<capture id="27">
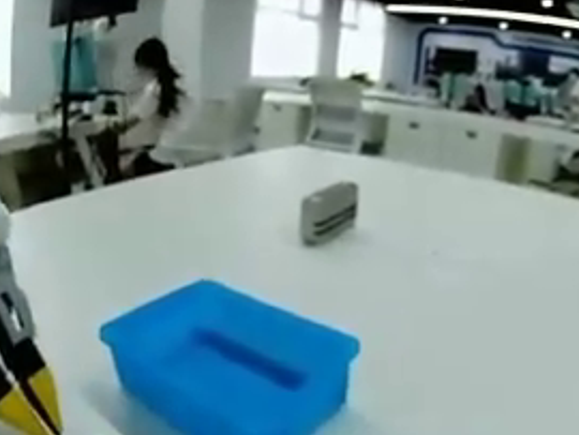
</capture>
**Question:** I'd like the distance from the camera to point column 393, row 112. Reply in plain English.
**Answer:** 292 centimeters.

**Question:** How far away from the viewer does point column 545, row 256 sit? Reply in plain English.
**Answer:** That's 60 centimeters.

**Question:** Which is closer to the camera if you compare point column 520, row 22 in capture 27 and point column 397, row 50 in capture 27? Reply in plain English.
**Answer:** The closer one is point column 520, row 22 in capture 27.

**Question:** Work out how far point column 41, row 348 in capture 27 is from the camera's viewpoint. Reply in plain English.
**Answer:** 37 centimeters.

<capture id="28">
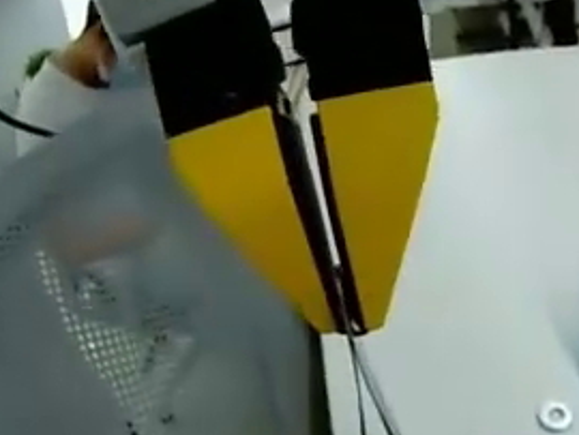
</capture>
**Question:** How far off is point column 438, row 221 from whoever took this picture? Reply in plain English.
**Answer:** About 30 centimeters from the camera.

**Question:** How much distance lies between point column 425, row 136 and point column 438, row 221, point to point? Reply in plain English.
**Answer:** Around 24 centimeters, point to point.

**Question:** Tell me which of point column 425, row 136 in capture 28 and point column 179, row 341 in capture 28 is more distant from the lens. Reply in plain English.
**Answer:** Farther: point column 179, row 341 in capture 28

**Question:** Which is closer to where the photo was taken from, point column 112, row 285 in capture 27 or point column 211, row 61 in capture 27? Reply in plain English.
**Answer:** The nearer one is point column 112, row 285 in capture 27.

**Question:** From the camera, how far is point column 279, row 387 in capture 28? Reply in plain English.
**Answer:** 21 centimeters, roughly.

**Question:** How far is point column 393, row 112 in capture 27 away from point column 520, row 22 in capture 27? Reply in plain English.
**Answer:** It's about 321 centimeters.

